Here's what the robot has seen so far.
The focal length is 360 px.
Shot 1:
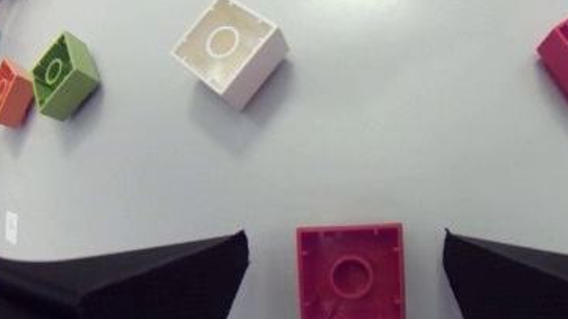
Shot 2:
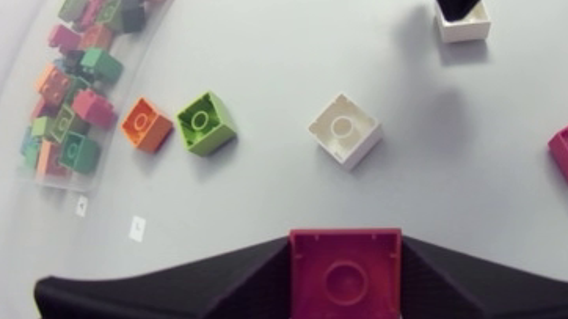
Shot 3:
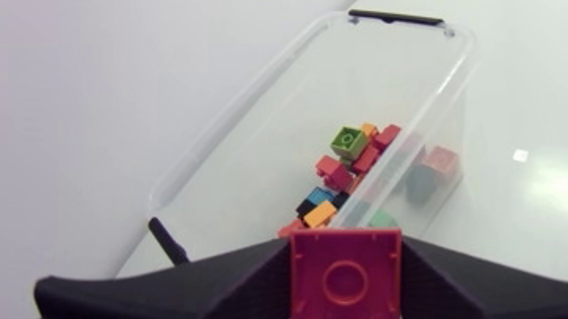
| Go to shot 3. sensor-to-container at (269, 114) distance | 361 millimetres. |
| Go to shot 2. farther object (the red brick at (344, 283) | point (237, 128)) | Point (237, 128). |
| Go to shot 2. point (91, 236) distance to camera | 283 millimetres. |
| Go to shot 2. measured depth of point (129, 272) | 256 millimetres. |
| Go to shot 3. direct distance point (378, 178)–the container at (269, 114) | 179 millimetres. |
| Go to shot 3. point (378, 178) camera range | 207 millimetres. |
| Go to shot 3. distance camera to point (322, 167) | 397 millimetres. |
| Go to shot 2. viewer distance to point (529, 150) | 172 millimetres. |
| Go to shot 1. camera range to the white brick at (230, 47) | 125 millimetres. |
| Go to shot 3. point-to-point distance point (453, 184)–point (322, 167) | 149 millimetres. |
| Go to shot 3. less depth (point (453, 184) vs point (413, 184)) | Point (413, 184). |
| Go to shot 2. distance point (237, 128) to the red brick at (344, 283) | 171 millimetres. |
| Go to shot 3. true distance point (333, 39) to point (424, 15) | 322 millimetres. |
